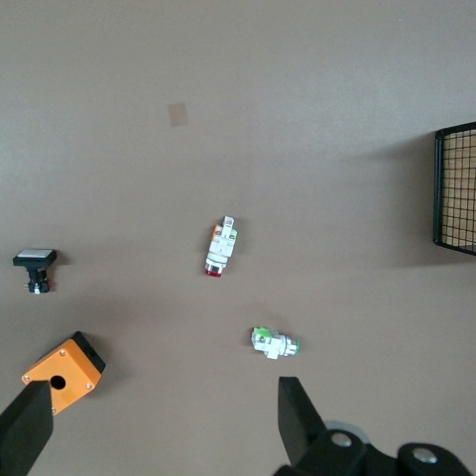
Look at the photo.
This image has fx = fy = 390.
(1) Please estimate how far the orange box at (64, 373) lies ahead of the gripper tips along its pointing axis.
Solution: ~0.337 m
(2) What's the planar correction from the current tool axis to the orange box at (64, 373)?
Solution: 0.160 m to the left, 0.143 m down
